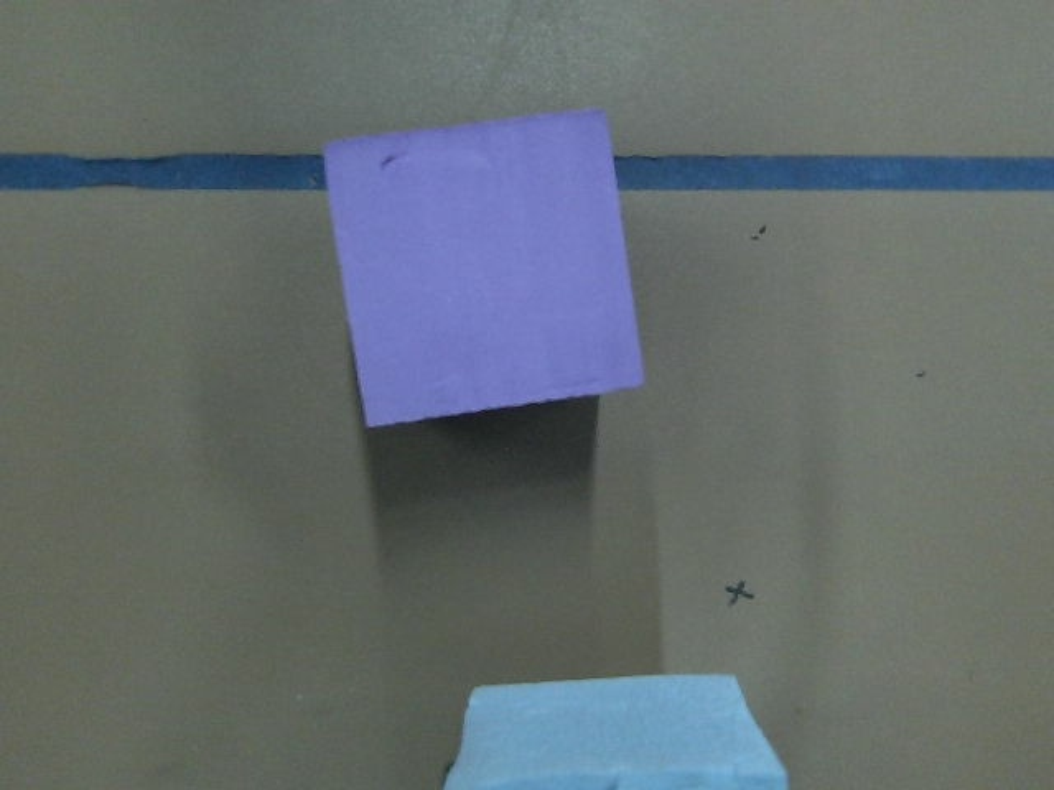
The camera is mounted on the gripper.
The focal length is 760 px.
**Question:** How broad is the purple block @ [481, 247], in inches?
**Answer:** Roughly 2.3 in.

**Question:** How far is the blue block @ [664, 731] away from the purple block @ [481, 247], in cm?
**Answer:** Somewhere around 10.2 cm.

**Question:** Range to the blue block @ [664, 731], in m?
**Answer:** The depth is 0.144 m.

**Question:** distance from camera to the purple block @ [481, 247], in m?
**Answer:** It's about 0.158 m away.

